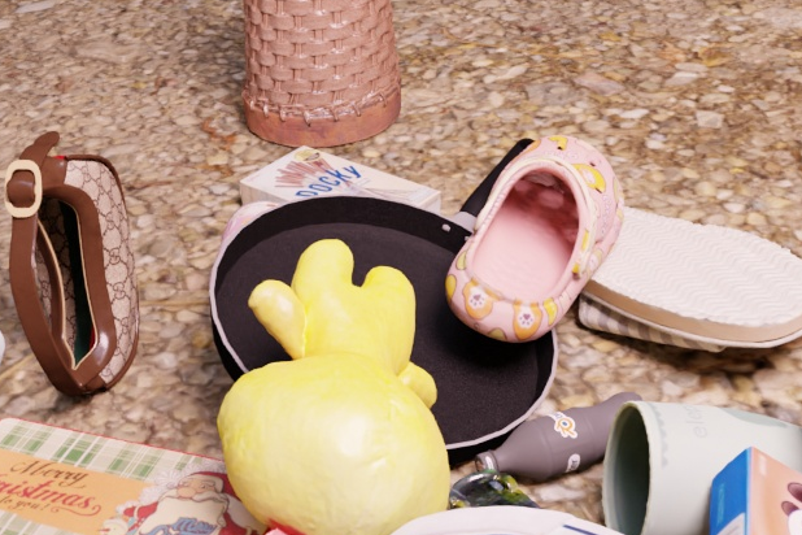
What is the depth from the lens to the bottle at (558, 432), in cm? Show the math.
Edges: (480, 468), (638, 395)
Physical size parallel to the image plane ~ 10.3 cm
Size in the image = sqrt((638 - 480)**2 + (468 - 395)**2) = 174 px
Focal length ~ 1190 px
Distance from the camera = focal length * physical size / size in the image = 1190 * 10.3 / 174 = 70.4 cm
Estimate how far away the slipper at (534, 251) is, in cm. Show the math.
Edges: (596, 149), (473, 329)
Physical size parallel to the image plane ~ 14.3 cm
Size in the image = sqrt((596 - 473)**2 + (329 - 149)**2) = 218 px
Distance from the camera = focal length * physical size / size in the image = 1190 * 14.3 / 218 = 78.1 cm
